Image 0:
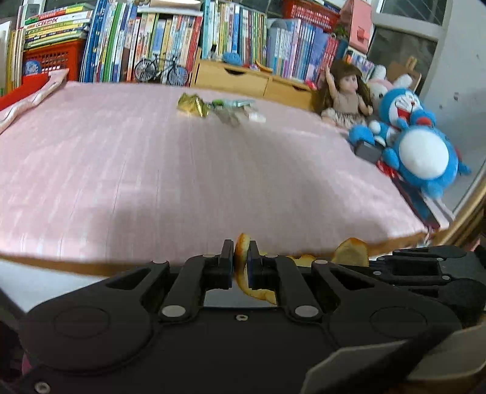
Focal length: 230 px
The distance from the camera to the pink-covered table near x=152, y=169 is 25.7 centimeters.
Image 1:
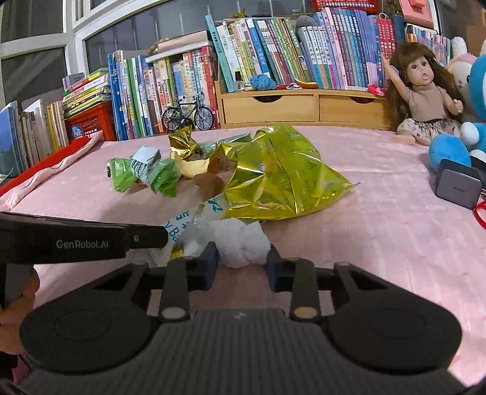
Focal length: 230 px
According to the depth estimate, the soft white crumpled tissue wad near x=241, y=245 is 13.4 centimeters from the camera.
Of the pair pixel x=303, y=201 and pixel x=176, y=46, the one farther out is pixel x=176, y=46.
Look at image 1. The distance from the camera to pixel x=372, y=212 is 20.3 centimeters.
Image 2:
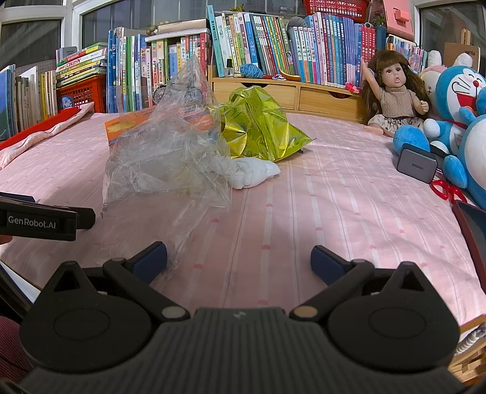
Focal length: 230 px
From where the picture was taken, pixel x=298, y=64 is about 56.1 centimeters away.
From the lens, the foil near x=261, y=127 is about 28.6 centimeters away.
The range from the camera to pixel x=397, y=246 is 15.7 centimeters.
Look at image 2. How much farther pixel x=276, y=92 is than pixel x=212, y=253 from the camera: 43.3 centimeters.
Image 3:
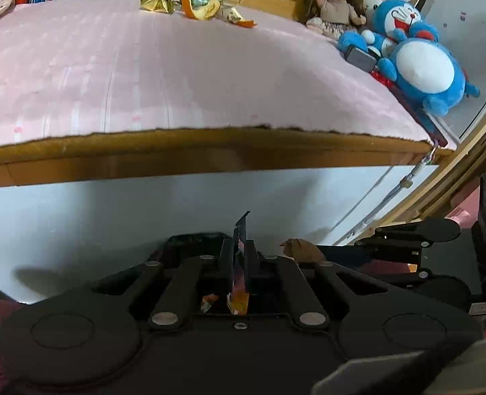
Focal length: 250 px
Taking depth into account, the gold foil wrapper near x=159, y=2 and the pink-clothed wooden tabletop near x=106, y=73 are 27.0 centimeters apart.
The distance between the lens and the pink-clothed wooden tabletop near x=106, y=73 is 17.4 centimeters.
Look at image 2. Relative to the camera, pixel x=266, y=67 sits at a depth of 61.3 centimeters.
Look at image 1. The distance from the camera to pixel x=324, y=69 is 47.9 centimeters.
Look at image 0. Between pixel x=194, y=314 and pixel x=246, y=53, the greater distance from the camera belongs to pixel x=246, y=53.
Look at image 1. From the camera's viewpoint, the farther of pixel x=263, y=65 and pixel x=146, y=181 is pixel x=263, y=65.
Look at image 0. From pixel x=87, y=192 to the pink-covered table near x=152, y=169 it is 8.4 centimeters.
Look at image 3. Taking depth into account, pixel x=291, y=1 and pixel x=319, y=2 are 9.9 centimeters apart.
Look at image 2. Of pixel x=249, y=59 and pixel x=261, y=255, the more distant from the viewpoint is pixel x=249, y=59.
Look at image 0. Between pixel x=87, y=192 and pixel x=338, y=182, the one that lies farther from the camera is pixel x=338, y=182.
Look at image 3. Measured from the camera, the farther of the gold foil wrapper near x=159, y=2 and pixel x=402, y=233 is the gold foil wrapper near x=159, y=2.
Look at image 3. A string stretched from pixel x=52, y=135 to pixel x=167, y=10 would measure 34.4 centimeters.
